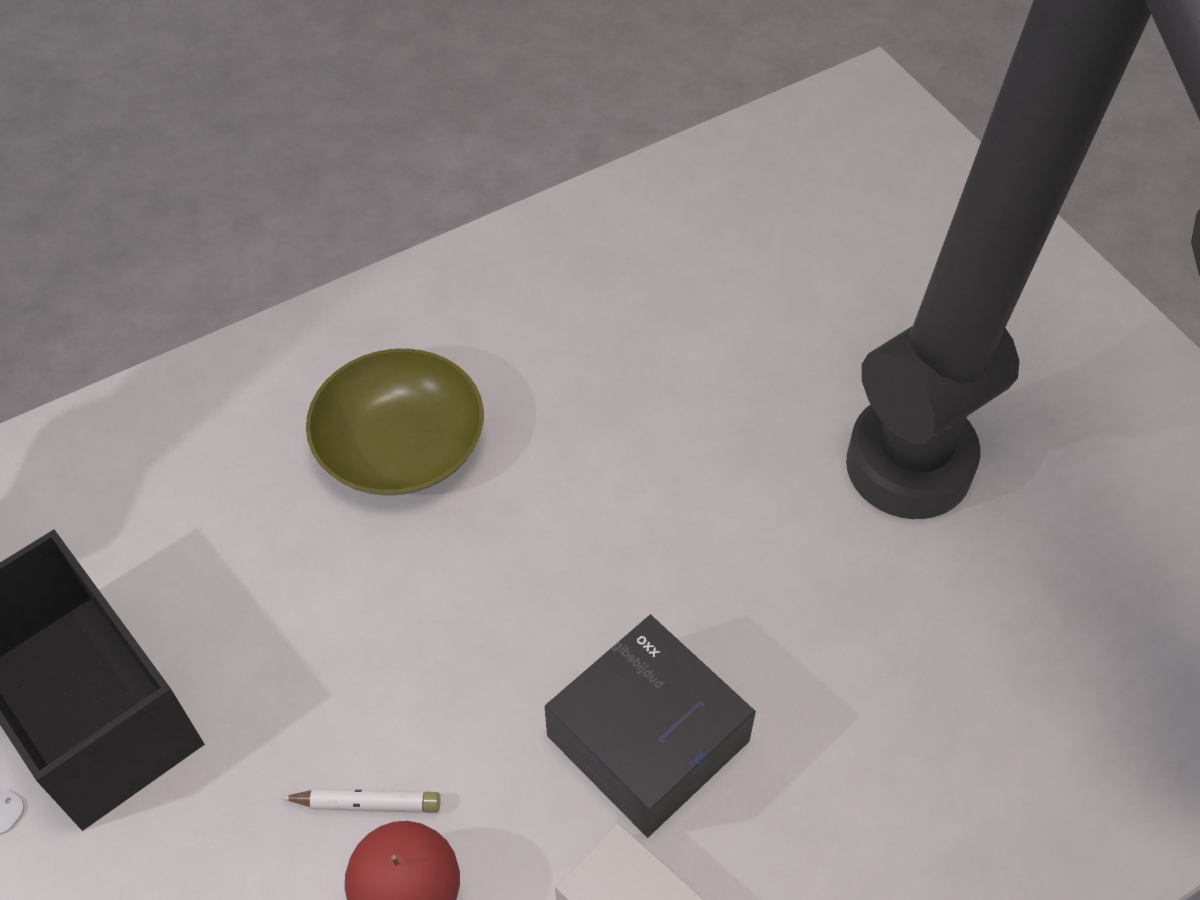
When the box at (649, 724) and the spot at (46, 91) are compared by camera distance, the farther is the spot at (46, 91).
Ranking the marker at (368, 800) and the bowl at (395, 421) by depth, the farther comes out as the bowl.
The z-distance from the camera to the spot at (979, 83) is 2446 mm.
